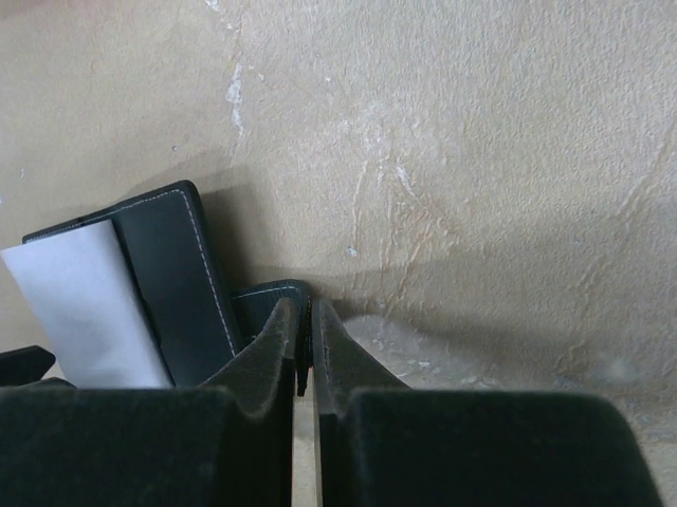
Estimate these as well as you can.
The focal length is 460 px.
Given 0.18 metres, is the spot at pixel [607, 230] nearer the camera than that? True or false?
=> true
What is the range offset of the spot at pixel [412, 340] behind the spot at pixel [580, 274]? Reply in plain English.
=> About 0.030 metres further away.
Is it more than 0.3 metres from the camera to the spot at pixel [526, 169]? True or false?
=> false
How far does the camera sit from the spot at pixel [166, 127]? Reply in plain English.
=> That's 0.169 metres.
Of the spot at pixel [671, 49] and the spot at pixel [104, 339], which lies nearer to the camera? Reply in plain English.
=> Looks like the spot at pixel [671, 49].
